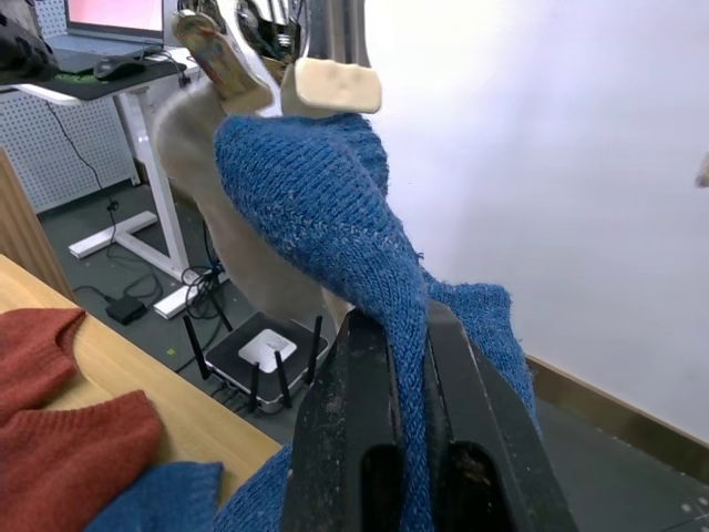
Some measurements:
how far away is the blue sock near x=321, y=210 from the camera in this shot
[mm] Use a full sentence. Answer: The estimated depth of the blue sock near x=321, y=210 from the camera is 83 millimetres.
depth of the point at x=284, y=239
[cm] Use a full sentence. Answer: The distance between the lens and the point at x=284, y=239 is 8.5 centimetres.
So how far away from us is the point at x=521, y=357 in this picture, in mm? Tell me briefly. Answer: The point at x=521, y=357 sits 111 millimetres from the camera.
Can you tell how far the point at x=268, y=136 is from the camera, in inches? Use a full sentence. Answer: Seen from the camera, the point at x=268, y=136 lies at a depth of 3.5 inches.
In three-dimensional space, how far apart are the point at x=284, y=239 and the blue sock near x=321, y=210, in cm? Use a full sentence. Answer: Measured in 3D, the distance from the point at x=284, y=239 to the blue sock near x=321, y=210 is 1.0 centimetres.
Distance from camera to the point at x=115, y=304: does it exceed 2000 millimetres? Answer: No
